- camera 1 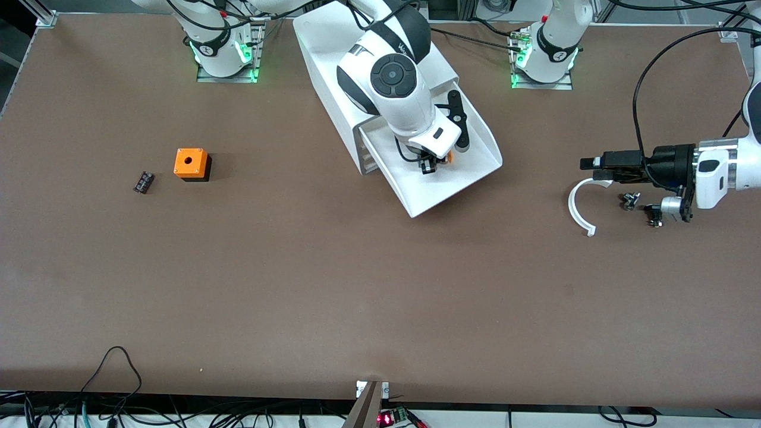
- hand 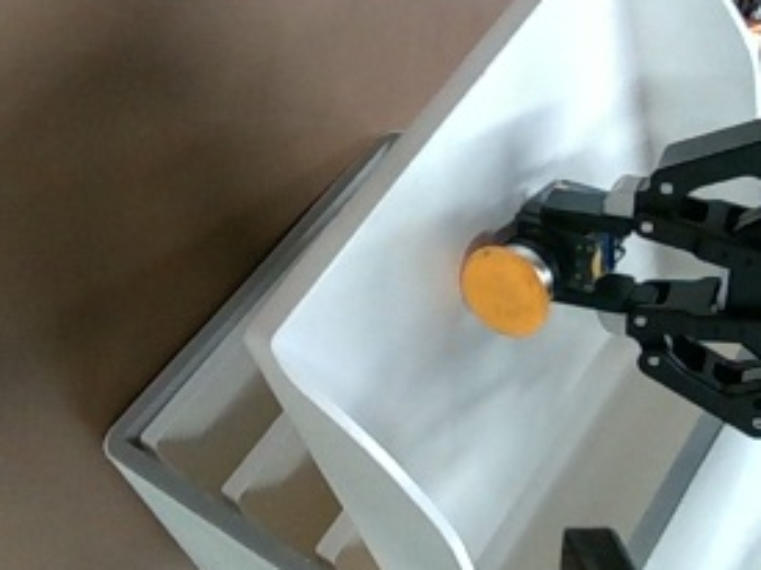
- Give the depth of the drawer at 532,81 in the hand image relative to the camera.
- 43.3 centimeters
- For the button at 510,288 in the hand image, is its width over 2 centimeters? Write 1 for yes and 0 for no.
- 1
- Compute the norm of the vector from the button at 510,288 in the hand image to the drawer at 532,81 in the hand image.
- 8.4 centimeters
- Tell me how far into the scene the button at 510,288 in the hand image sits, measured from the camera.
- 42.0 centimeters
